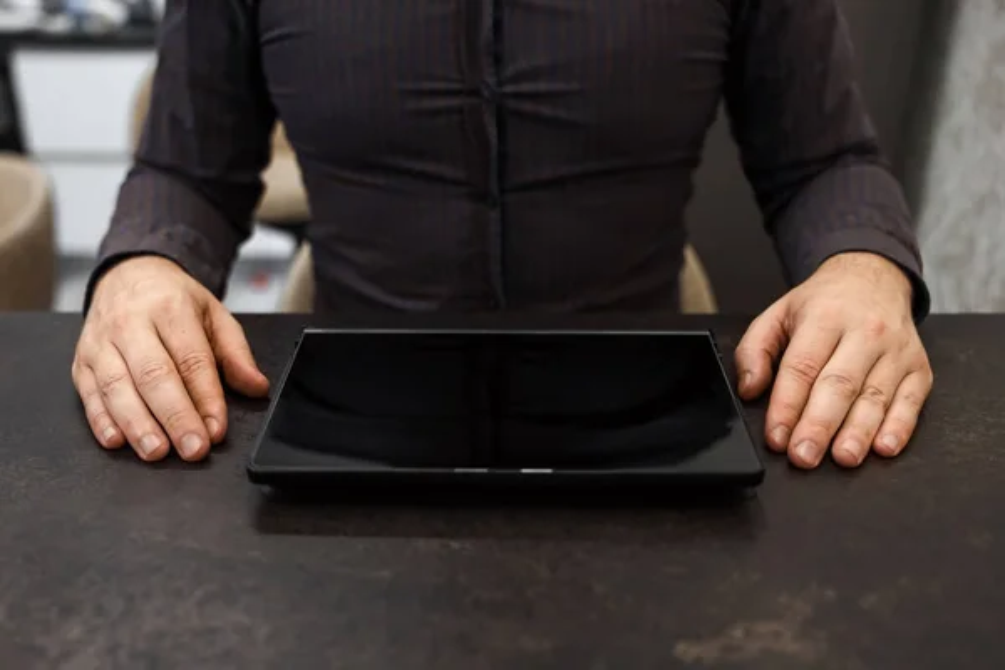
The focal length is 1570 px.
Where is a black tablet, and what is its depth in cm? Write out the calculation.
Location: (505, 411)
Edge pixels: (268, 411), (741, 416)
Size in pixels = √((741 - 268)² + (416 - 411)²) = 473 px
Actual size ≈ 31.5 cm
Distance = focal length × actual size / size in pixels = 1570 × 31.5 / 473 = 104.6 cm
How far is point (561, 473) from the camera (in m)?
0.981
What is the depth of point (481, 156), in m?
1.485
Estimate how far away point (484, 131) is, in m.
1.471
